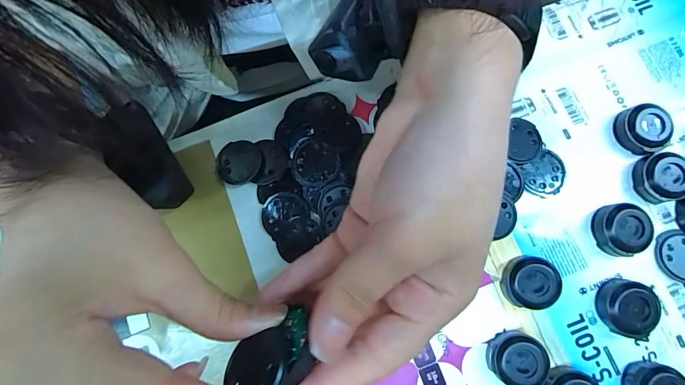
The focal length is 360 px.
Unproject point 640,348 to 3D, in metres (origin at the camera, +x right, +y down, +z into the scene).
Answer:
(0.173, 0.091, 0.209)

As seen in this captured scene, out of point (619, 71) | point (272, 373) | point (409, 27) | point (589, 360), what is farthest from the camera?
point (619, 71)

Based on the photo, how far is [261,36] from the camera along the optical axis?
22.7 cm

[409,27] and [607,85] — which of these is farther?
[607,85]

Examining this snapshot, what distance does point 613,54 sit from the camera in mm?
244

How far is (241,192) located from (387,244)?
14.1cm

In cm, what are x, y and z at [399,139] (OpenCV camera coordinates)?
(2.0, -1.9, 12.8)

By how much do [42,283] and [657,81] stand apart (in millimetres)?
339

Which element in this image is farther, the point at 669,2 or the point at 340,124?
the point at 669,2

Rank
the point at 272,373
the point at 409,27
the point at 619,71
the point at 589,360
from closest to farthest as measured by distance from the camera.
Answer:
1. the point at 272,373
2. the point at 409,27
3. the point at 589,360
4. the point at 619,71

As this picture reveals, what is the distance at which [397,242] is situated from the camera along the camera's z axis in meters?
0.112

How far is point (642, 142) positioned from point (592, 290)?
0.323ft

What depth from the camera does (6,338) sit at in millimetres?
89

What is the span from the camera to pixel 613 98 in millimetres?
239

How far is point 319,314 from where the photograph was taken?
0.400ft

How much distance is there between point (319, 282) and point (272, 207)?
8.2cm

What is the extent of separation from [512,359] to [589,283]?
0.222ft

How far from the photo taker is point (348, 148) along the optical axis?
0.223m

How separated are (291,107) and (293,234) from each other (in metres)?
0.084

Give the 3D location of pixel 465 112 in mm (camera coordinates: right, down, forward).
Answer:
(41, -26, 118)

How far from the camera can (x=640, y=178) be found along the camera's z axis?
22.4cm

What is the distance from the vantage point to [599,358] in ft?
0.684

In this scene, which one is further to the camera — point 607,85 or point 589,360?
point 607,85
